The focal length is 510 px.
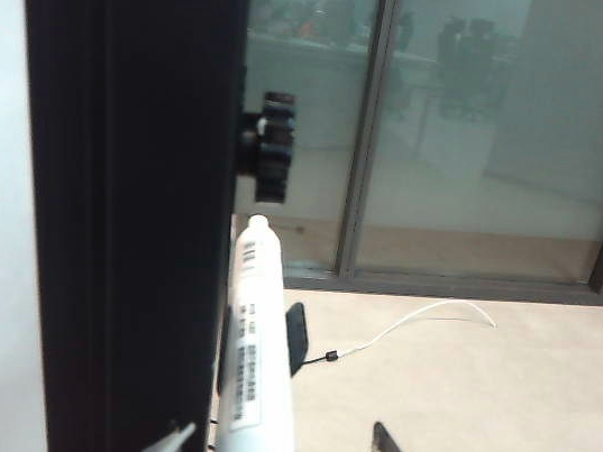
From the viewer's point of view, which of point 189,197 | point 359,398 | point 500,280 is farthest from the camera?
point 500,280

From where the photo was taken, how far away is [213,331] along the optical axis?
0.10m

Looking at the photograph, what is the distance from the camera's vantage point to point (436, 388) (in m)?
1.33

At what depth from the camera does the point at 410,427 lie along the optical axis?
47.23 inches

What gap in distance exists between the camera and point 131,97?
0.283 ft

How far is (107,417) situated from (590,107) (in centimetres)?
171.2

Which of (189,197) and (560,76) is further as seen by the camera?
(560,76)

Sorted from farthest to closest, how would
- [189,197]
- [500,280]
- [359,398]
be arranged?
[500,280] > [359,398] > [189,197]

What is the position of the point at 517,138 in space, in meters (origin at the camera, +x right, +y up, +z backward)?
(0.655, 0.266, -1.531)

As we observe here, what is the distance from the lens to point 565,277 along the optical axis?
1.77m

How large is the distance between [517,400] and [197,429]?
140.9cm

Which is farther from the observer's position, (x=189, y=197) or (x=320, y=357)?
(x=320, y=357)

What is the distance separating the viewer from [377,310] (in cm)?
164.0

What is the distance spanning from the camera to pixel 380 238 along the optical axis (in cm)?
163.9

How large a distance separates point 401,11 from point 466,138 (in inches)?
16.44

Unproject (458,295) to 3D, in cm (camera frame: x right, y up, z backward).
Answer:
(53.9, -23.9, -172.9)

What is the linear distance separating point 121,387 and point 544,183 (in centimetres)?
170.9

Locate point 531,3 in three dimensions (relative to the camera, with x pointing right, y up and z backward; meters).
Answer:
(0.623, 0.601, -1.366)

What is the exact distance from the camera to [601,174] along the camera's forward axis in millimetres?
1605

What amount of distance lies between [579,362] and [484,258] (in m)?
0.42

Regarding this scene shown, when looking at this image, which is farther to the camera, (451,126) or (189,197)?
(451,126)

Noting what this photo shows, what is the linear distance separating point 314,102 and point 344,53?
15.4 centimetres

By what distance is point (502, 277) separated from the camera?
1.74 meters
